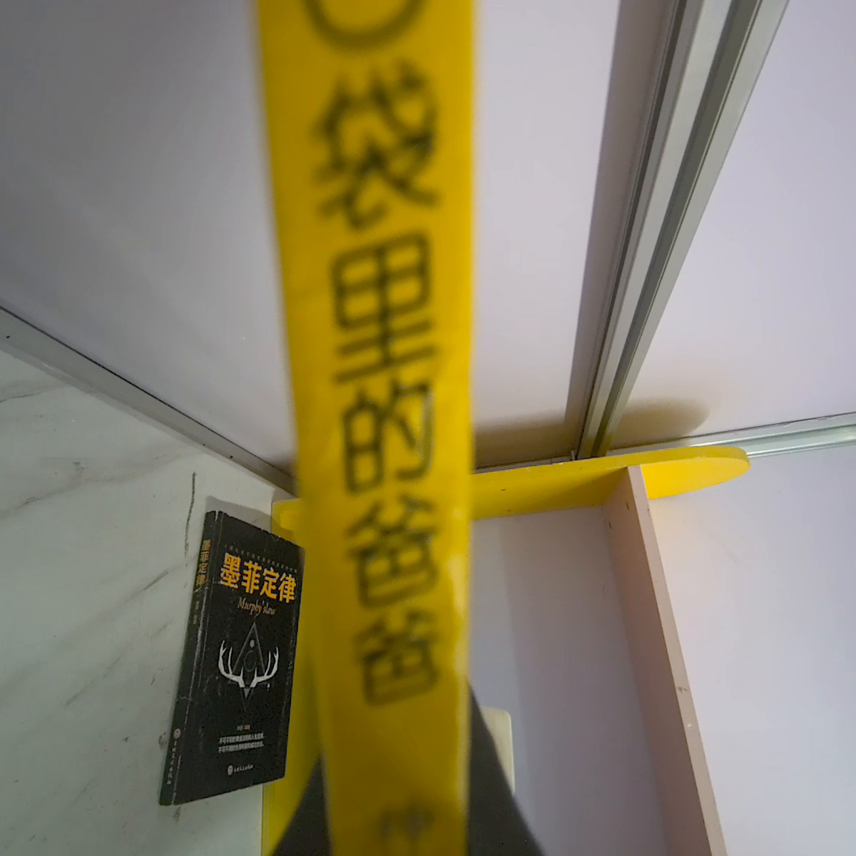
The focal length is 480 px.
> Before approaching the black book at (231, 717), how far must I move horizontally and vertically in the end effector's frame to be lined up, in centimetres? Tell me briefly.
Go 15.4 cm to the left and 31.9 cm down.
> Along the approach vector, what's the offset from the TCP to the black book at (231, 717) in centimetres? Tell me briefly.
It's 21.0 cm.
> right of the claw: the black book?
No
